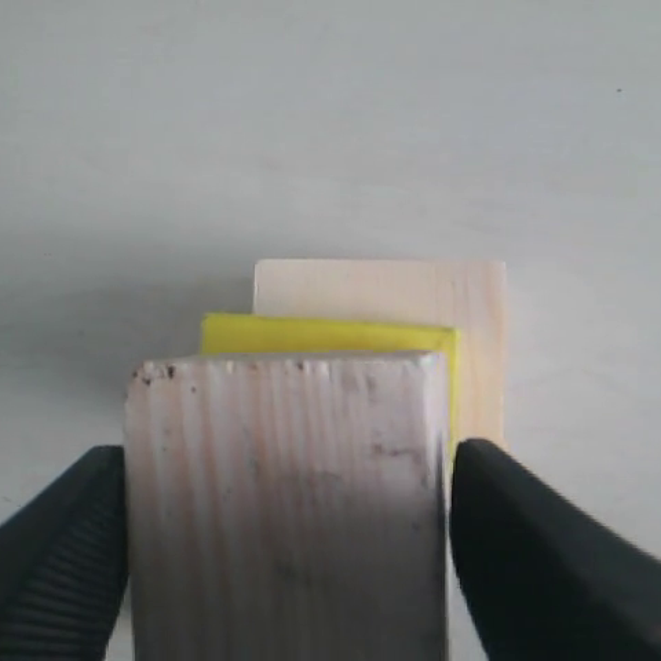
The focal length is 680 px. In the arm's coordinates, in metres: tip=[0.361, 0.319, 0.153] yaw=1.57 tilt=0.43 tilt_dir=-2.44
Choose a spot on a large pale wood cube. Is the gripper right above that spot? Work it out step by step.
Large pale wood cube: at (287, 489)
Spot straight below the gripper: (291, 494)
Error right in the image ≈ 0.004 m
Error up in the image ≈ 0.006 m
Image right, in the arm's axes = (cos(yaw), sin(yaw)) = (cos(1.57), sin(1.57)) = (0.001, 1.000)
Image up, in the arm's axes = (-sin(yaw), cos(yaw)) = (-1.000, 0.001)
Move = error right × image right + error up × image up = 0.004 × (0.001, 1.000) + 0.006 × (-1.000, 0.001) = (-0.006, 0.004) m
Target = tip + move = (0.361, 0.319) + (-0.006, 0.004) = (0.355, 0.323) m
Distance to move = √((-0.006)² + 0.004²) = 0.007 m
Lined up (within 0.02 m)? 0.007 < 0.02, so yes
